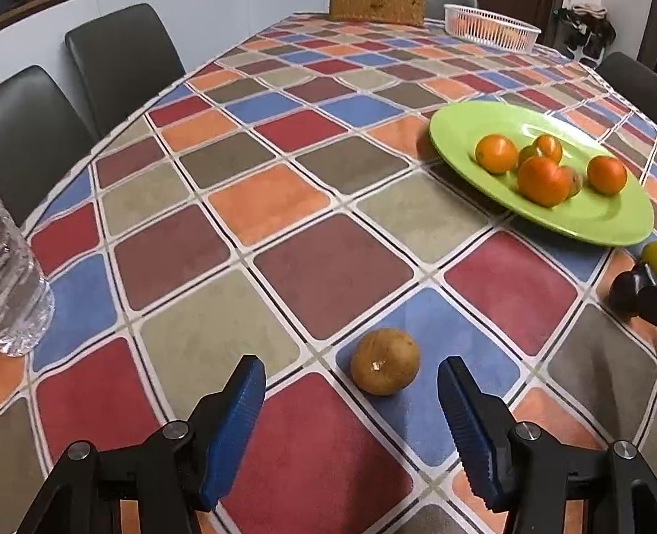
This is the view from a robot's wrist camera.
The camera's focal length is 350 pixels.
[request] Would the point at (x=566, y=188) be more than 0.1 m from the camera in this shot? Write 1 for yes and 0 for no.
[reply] 1
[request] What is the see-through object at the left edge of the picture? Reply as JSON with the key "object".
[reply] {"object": "glass"}
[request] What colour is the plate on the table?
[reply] bright lime green
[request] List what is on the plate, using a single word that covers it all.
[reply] Fruit
